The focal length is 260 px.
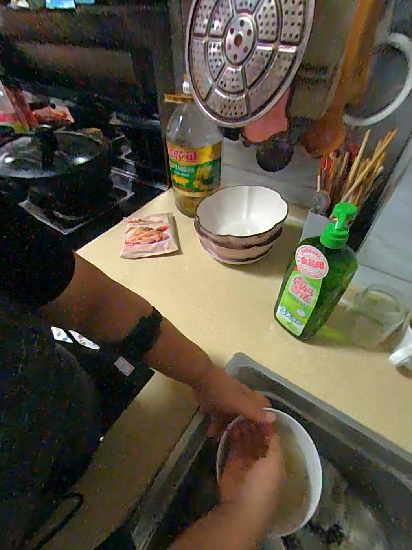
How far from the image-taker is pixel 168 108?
640mm

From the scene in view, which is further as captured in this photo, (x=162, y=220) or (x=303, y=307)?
(x=162, y=220)

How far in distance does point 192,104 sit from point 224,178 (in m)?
0.340

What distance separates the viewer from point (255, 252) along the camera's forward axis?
0.613 metres

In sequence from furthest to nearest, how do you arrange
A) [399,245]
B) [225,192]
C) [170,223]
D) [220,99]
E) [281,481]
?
[170,223]
[225,192]
[220,99]
[399,245]
[281,481]

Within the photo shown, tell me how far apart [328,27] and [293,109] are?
16.7cm

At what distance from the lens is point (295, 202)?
79.4 cm

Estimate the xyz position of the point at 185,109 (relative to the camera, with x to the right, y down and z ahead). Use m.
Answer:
(-0.049, -0.401, 0.620)

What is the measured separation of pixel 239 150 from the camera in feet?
2.496

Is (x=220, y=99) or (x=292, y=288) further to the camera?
(x=220, y=99)

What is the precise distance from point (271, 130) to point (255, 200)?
167 mm

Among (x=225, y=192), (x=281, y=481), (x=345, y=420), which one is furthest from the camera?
(x=225, y=192)

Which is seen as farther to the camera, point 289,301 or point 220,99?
point 220,99

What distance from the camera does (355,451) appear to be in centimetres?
41.7

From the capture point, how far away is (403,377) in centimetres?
47.6

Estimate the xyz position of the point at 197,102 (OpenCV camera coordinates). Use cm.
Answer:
(-1.8, -38.1, 56.4)

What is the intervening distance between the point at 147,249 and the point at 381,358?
1.879ft

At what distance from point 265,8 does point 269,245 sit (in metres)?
0.405

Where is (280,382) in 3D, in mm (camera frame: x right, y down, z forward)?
(136, 195, 464)

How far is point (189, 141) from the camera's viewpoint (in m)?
0.744

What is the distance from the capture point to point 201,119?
2.101ft

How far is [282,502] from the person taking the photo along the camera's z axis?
0.335 metres

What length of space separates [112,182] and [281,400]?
2.702 feet
